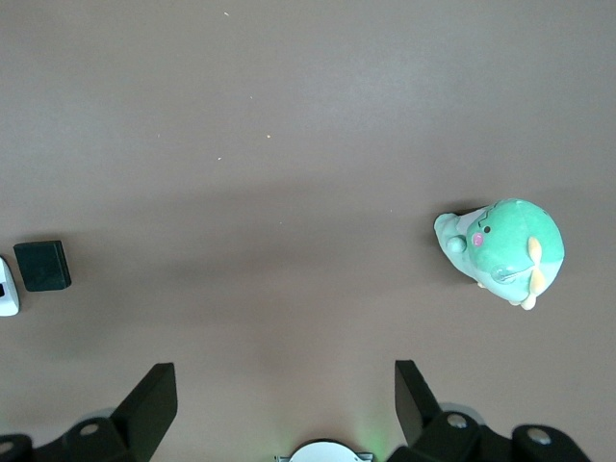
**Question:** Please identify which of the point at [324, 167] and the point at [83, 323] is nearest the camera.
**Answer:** The point at [324, 167]

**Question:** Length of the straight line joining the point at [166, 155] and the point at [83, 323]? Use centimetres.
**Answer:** 34.5cm

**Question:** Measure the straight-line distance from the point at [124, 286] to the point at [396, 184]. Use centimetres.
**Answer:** 48.3cm

